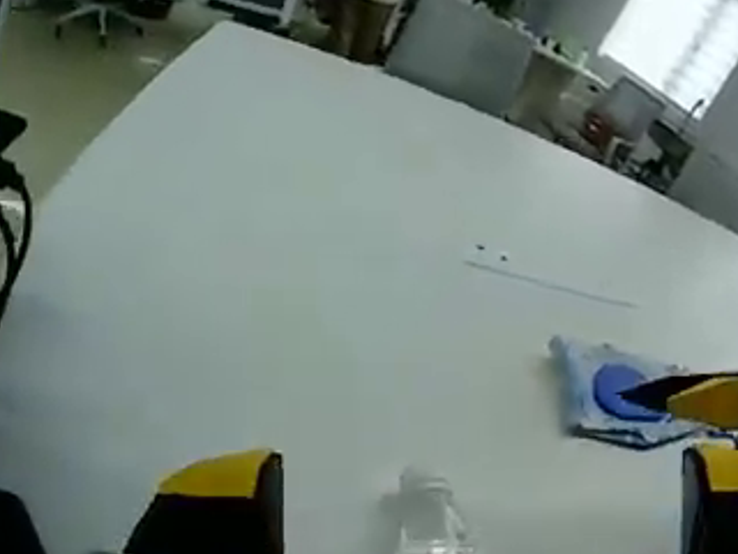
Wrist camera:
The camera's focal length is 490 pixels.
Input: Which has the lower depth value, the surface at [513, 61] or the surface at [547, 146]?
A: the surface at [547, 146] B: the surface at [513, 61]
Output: A
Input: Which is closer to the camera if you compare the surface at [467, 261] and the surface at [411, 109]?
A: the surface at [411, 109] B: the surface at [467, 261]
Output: B
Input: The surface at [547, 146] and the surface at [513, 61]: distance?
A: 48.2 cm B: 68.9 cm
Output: B
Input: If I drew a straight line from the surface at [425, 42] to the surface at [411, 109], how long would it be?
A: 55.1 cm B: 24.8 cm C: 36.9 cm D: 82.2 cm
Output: D
